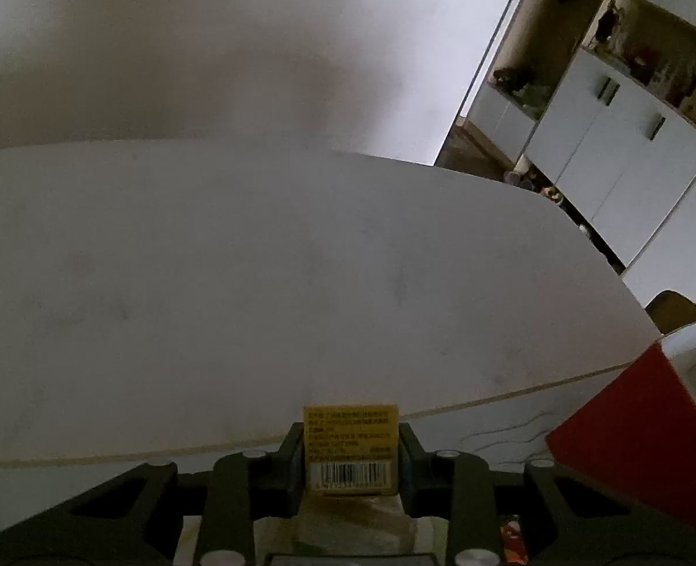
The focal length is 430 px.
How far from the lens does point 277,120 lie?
1065 mm

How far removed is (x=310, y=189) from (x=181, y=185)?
0.367ft

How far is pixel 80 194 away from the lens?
0.295m

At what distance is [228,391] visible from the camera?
0.224 metres

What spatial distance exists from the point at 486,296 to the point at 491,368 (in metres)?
0.076

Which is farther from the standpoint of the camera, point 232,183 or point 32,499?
point 232,183

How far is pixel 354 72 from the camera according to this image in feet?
3.369

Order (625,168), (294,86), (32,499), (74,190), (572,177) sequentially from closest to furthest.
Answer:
(32,499) → (74,190) → (294,86) → (625,168) → (572,177)

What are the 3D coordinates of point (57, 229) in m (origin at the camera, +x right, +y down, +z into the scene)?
(-0.211, -0.045, 0.265)

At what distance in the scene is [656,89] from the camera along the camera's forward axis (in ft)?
5.859

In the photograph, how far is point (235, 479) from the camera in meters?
0.088

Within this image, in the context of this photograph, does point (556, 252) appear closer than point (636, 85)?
Yes

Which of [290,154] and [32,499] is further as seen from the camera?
[290,154]

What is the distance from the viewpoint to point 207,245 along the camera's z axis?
295 mm

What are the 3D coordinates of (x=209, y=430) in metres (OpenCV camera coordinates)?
(-0.071, 0.074, 0.204)

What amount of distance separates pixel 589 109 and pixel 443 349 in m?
2.286

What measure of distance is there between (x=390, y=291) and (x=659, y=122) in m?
2.079

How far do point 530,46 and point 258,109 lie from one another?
2389 millimetres

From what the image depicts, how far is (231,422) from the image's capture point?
212 millimetres

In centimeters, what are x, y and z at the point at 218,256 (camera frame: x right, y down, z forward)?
(-8.9, -1.9, 29.1)

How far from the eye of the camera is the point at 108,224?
11.12 inches

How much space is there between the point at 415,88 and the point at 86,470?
3.856ft

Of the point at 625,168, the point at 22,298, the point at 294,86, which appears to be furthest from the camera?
the point at 625,168
